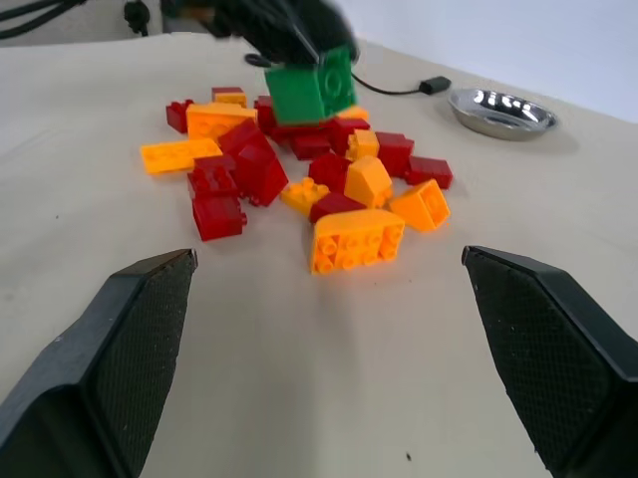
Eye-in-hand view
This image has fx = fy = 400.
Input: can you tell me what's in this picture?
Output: a pile of red and orange toy bricks sits on a pale table with a green brick held above it, a shiny metal dish off to the side, some black cables behind, and dark gripper fingers in the foreground.
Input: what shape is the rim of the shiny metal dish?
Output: the metal dish has a round rim.
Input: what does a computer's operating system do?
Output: it manages the computer's hardware and lets other programs run on it.
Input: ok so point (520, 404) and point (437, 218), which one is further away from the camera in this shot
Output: Point (437, 218).
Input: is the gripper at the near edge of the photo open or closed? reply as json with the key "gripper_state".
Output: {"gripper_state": "open"}
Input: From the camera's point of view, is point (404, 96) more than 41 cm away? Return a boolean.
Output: True
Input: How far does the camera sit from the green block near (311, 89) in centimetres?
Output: 20.5 cm.
